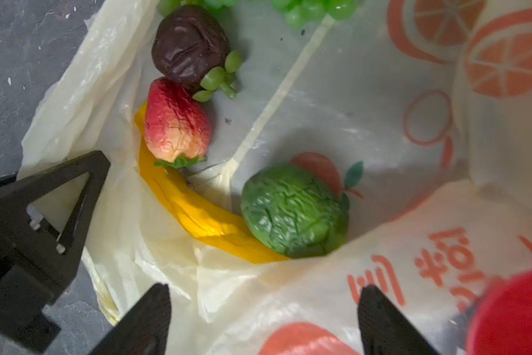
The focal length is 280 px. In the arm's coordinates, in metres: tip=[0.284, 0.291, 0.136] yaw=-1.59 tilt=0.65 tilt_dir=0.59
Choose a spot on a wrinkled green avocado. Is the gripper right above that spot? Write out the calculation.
Wrinkled green avocado: at (295, 214)
Where the gripper would land: (313, 235)
Error right in the picture: about -0.010 m
Error up in the picture: about 0.011 m
Picture right, in the arm's axes = (cos(yaw), sin(yaw)) = (cos(-1.59), sin(-1.59)) = (-0.019, -1.000)
Picture up, in the arm's axes = (-sin(yaw), cos(yaw)) = (1.000, -0.019)
Move = error right * picture right + error up * picture up = -0.010 * (-0.019, -1.000) + 0.011 * (1.000, -0.019) = (0.011, 0.010) m
Goal = tip + move = (0.284, 0.291) + (0.011, 0.010) = (0.295, 0.301) m
Length of the move = sqrt(0.011^2 + 0.010^2) = 0.015 m
Lined up (within 0.02 m)? 0.015 < 0.02, so yes
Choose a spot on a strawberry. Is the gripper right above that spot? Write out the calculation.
Strawberry: at (176, 119)
Where the gripper would land: (313, 235)
Error right in the picture: about -0.104 m
Error up in the picture: about 0.069 m
Picture right, in the arm's axes = (cos(yaw), sin(yaw)) = (cos(-1.59), sin(-1.59)) = (-0.019, -1.000)
Picture up, in the arm's axes = (-sin(yaw), cos(yaw)) = (1.000, -0.019)
Move = error right * picture right + error up * picture up = -0.104 * (-0.019, -1.000) + 0.069 * (1.000, -0.019) = (0.071, 0.103) m
Goal = tip + move = (0.284, 0.291) + (0.071, 0.103) = (0.355, 0.394) m
Length of the move = sqrt(0.071^2 + 0.103^2) = 0.125 m
Lined up (within 0.02 m)? 0.125 >= 0.02, so no
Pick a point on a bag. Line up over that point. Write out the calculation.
Bag: at (455, 105)
Where the gripper would land: (313, 235)
Error right in the picture: about 0.083 m
Error up in the picture: about 0.074 m
Picture right, in the arm's axes = (cos(yaw), sin(yaw)) = (cos(-1.59), sin(-1.59)) = (-0.019, -1.000)
Picture up, in the arm's axes = (-sin(yaw), cos(yaw)) = (1.000, -0.019)
Move = error right * picture right + error up * picture up = 0.083 * (-0.019, -1.000) + 0.074 * (1.000, -0.019) = (0.072, -0.084) m
Goal = tip + move = (0.284, 0.291) + (0.072, -0.084) = (0.356, 0.207) m
Length of the move = sqrt(0.072^2 + (-0.084)^2) = 0.111 m
Lined up before moving (within 0.02 m)? 0.111 >= 0.02, so no
